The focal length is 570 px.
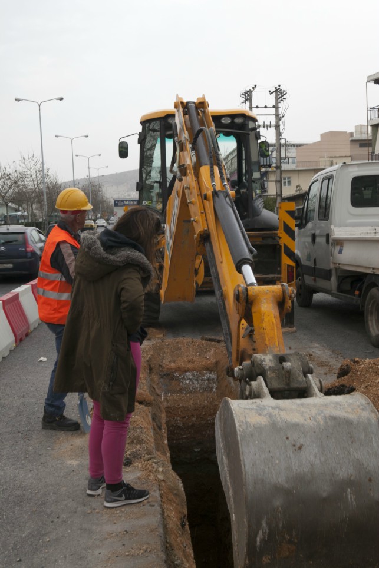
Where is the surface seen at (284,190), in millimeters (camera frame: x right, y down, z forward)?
(11707, -11561, 70375)

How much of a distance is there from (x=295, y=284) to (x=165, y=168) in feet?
10.3

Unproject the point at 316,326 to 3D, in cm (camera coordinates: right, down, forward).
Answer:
(211, 72, 952)

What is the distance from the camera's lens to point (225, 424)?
2.90m

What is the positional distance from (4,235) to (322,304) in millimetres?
10109

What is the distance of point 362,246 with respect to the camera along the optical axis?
7891 mm

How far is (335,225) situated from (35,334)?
17.3 feet

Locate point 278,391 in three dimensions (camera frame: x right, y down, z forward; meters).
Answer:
(0.46, 0.56, 2.97)

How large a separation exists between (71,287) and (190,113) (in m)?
2.74

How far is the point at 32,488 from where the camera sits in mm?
4004

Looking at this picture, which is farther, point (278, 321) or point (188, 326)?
point (188, 326)

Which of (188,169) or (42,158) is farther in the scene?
(42,158)

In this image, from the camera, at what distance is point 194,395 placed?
7.10 metres

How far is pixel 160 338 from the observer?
8.72m

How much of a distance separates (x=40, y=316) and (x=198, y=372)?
9.31 feet

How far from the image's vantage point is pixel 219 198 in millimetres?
4871

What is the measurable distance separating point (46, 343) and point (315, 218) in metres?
4.94

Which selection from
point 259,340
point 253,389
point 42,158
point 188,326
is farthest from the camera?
point 42,158

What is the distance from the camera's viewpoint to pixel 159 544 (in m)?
3.21

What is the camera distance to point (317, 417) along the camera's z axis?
2688mm

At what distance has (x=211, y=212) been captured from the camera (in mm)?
5062

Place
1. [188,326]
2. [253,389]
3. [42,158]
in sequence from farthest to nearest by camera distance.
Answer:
[42,158], [188,326], [253,389]

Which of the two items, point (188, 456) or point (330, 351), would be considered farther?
point (330, 351)
